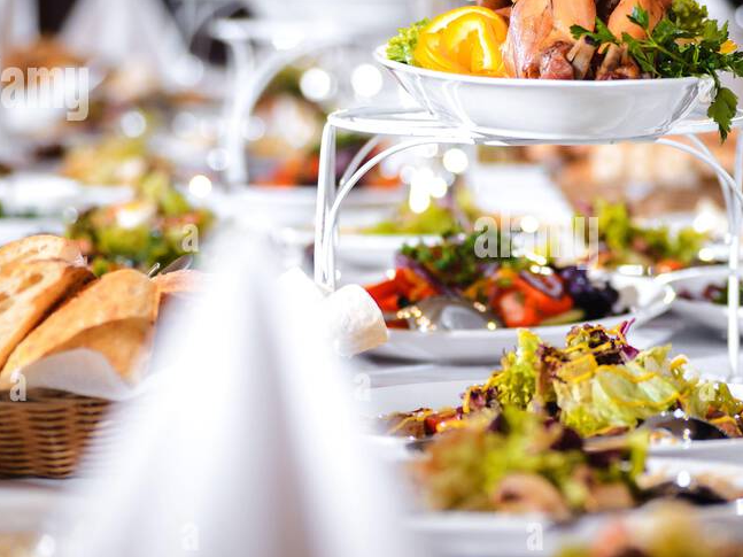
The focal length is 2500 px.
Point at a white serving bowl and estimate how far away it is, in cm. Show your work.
Position in the image: (551, 102)
Endpoints: (396, 82), (691, 108)
Apparent span = √((691 − 396)² + (108 − 82)²) = 296 px
True span ≈ 18.0 cm
Depth = focal length × true span / apparent span = 2500 × 18.0 / 296 = 152.0 cm
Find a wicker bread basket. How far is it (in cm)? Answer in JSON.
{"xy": [5, 432], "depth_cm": 141.2}
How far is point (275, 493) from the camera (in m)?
1.15
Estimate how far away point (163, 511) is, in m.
1.15
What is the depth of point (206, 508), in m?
1.14
